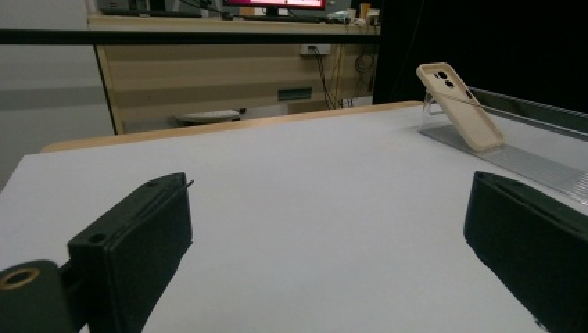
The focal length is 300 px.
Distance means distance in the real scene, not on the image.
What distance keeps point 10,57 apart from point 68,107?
0.229 m

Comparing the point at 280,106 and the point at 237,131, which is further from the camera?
the point at 280,106

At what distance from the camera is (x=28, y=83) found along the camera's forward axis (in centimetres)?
112.7

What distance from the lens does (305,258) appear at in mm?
239

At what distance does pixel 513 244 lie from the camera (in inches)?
3.19

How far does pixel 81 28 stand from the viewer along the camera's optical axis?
1116 millimetres

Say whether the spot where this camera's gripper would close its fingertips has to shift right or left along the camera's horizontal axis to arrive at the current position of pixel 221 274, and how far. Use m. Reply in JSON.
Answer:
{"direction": "left", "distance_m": 0.064}

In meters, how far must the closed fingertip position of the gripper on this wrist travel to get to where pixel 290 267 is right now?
0.137

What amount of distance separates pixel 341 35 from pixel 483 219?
135.7cm

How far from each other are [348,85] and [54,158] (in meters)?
1.660

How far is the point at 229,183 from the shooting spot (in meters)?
0.338

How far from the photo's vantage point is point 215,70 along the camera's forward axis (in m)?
1.436

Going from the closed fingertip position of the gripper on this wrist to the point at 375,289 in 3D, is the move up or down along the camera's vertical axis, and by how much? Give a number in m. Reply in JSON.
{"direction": "down", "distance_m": 0.080}

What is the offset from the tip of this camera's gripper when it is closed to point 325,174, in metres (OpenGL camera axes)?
(0.027, -0.002, -0.253)

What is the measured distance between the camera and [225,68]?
4.776 feet

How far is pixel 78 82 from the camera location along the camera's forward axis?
119.8 centimetres

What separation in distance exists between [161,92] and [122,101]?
16.8cm

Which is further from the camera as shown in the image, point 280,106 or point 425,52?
point 280,106

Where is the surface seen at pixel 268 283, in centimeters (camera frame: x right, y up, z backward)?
(-1.9, -8.4, -21.5)

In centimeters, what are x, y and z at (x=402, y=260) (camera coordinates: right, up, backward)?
(8.7, -7.5, -24.0)

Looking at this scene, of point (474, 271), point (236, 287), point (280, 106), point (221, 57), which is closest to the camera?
point (236, 287)

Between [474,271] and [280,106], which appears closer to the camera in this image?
[474,271]

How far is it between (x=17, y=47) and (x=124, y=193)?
1206 millimetres

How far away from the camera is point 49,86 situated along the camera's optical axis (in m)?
1.160

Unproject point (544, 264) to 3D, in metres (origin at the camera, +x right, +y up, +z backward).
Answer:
(0.061, -0.024, -0.072)

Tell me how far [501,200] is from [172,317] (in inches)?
7.54

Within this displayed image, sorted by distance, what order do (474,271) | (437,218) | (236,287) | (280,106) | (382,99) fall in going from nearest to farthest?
1. (236,287)
2. (474,271)
3. (437,218)
4. (382,99)
5. (280,106)
